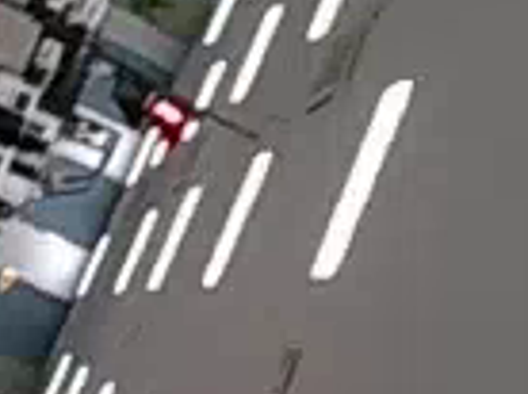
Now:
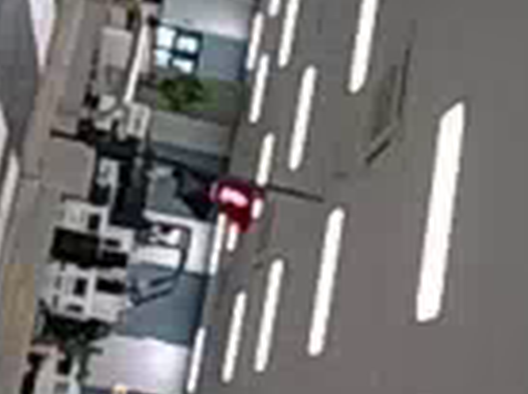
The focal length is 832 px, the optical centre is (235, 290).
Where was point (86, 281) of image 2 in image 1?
[0, 158]
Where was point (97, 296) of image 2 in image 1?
[8, 177]
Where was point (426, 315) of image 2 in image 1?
[321, 274]
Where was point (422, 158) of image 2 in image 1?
[357, 125]
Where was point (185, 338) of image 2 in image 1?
[88, 241]
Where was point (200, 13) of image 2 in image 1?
out of view
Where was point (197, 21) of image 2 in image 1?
out of view
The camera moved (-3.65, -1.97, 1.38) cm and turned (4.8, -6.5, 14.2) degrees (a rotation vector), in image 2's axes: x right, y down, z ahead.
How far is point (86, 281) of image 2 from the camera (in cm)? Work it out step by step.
Same point in image 1: (0, 158)
Lens distortion: small
Without the rotation = (0, 158) rotated by (-4.8, 6.5, -14.2) degrees = (84, 279)
Parallax in x = 84 − 86 = -2 px, too small to triangulate
Estimated depth ≈ 936.0 cm
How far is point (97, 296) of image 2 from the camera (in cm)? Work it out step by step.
Same point in image 1: (8, 177)
Lens distortion: small
Without the rotation = (8, 177) rotated by (-4.8, 6.5, -14.2) degrees = (95, 294)
Parallax in x = 95 − 97 = -2 px, too small to triangulate
Estimated depth ≈ 950.6 cm
